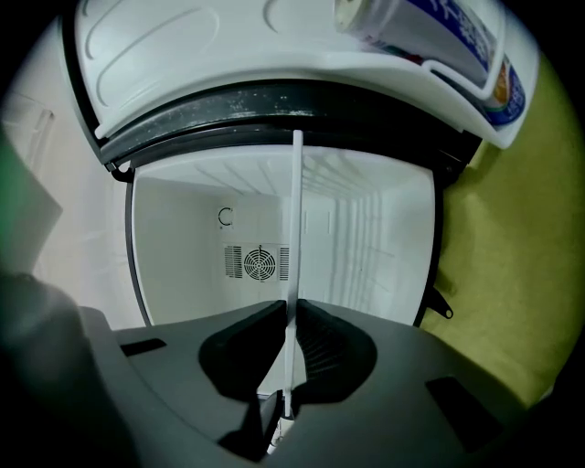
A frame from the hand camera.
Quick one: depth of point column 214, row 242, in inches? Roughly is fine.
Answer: 13 in
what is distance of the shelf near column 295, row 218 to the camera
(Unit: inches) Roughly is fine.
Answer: 4 in
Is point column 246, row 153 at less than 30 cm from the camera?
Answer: yep
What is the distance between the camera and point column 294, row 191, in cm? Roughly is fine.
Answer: 10 cm
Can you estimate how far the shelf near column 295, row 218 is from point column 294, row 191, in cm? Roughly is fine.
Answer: 2 cm
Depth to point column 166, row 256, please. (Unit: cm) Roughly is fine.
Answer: 19 cm
